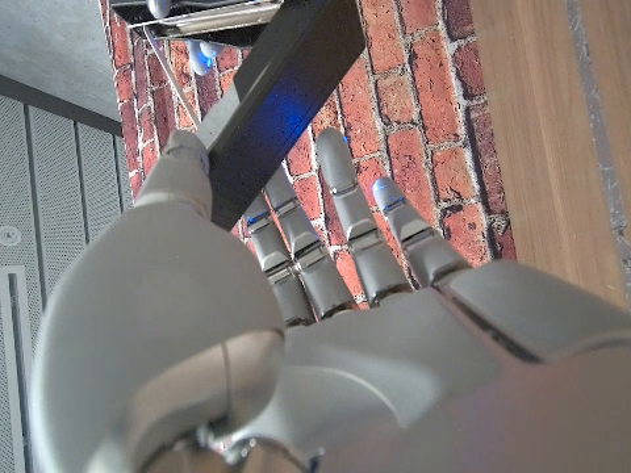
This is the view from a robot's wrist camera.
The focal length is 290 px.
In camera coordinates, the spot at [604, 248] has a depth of 288 mm.
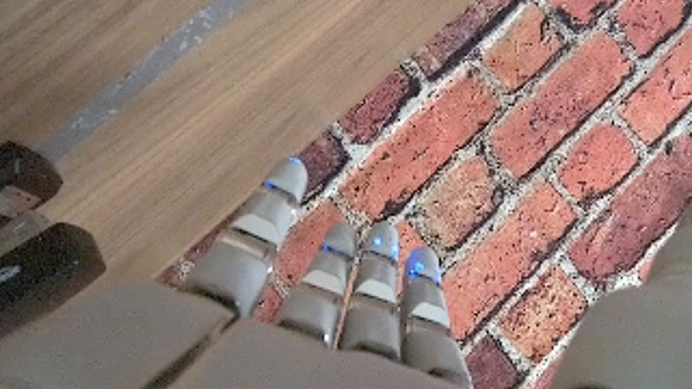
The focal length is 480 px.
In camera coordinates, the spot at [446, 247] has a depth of 473 mm.
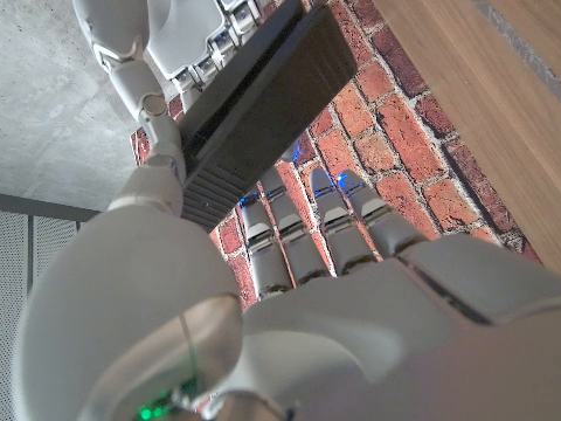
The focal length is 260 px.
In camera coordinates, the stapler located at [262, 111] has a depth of 135 mm.
